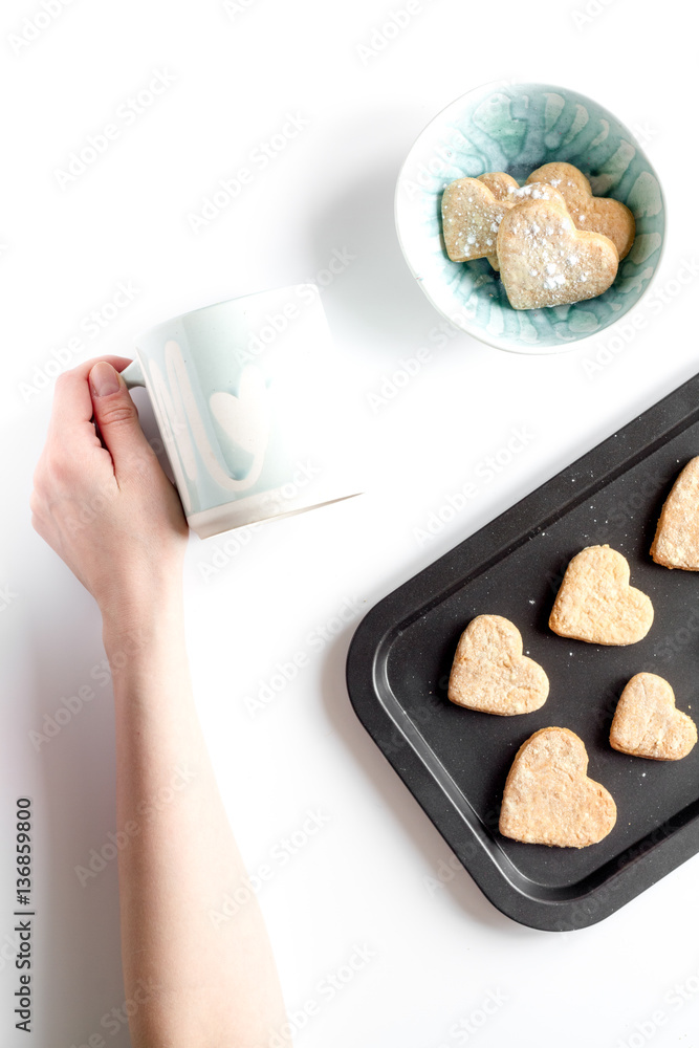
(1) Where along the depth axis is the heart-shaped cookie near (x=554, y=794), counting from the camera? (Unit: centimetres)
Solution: about 51.0 centimetres
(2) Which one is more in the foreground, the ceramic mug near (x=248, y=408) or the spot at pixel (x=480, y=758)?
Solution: the ceramic mug near (x=248, y=408)
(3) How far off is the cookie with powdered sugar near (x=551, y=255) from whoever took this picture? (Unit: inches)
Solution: about 18.6 inches
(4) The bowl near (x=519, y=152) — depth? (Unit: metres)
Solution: about 0.494 metres
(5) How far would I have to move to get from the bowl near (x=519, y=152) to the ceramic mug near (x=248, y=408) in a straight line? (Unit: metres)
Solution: about 0.192 metres
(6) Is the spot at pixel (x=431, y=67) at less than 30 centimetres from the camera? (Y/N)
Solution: N
